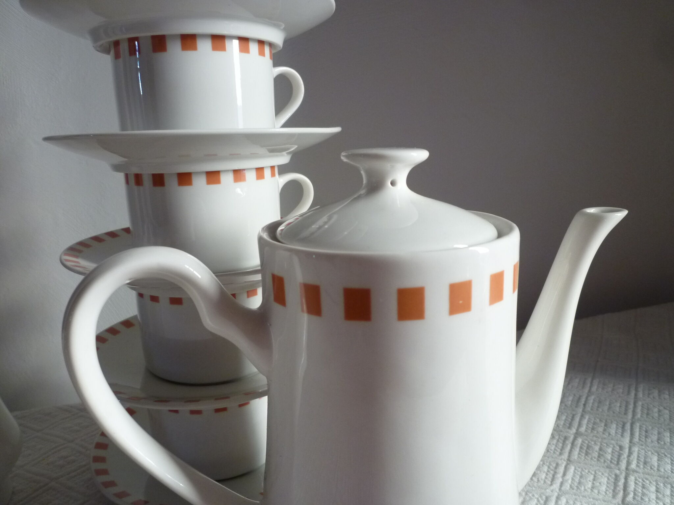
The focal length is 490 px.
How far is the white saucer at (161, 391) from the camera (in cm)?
29.3
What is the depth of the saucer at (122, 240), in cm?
28.2
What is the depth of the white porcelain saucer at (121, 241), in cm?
28.2
